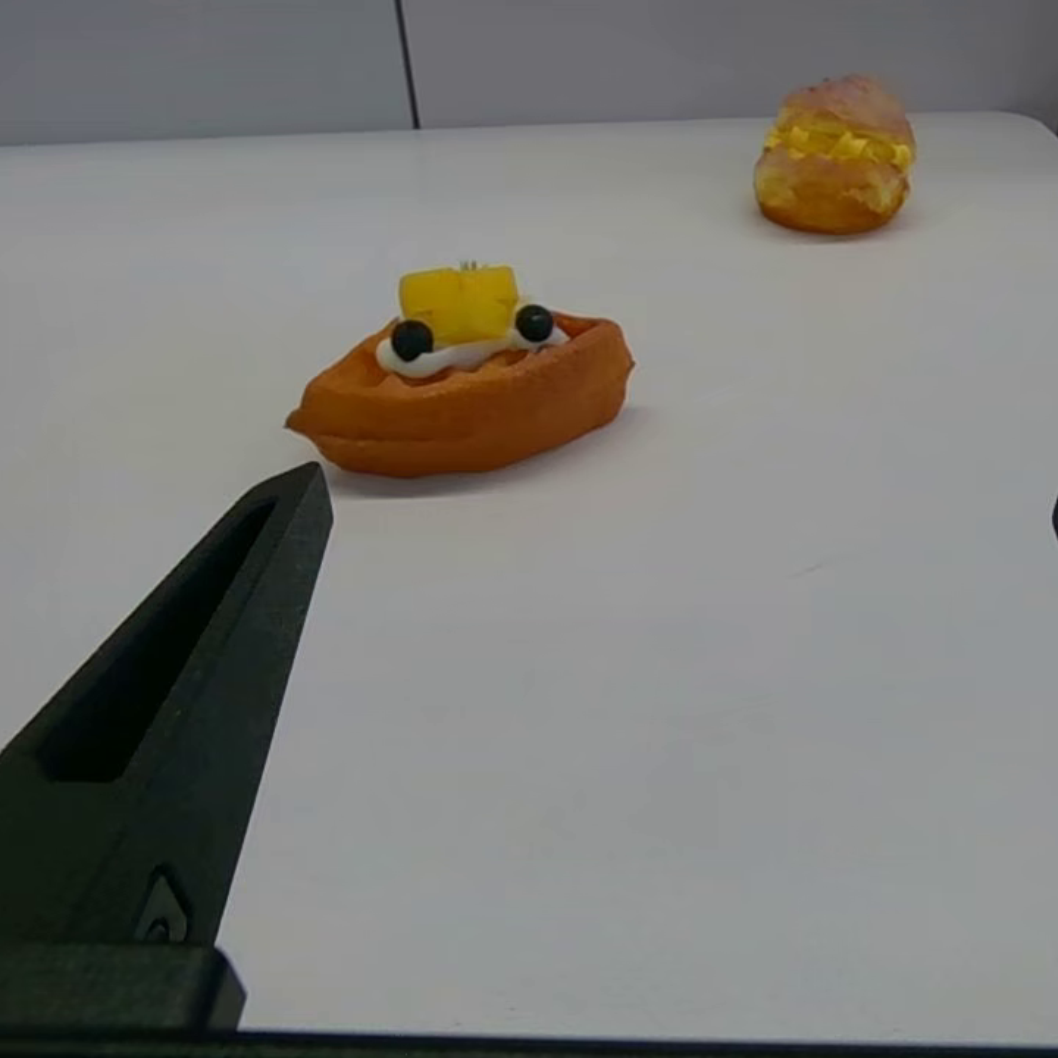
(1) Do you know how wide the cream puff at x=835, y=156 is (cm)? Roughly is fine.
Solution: Probably around 7 cm.
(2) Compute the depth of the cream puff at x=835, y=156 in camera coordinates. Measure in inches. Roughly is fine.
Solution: 18 in or so.
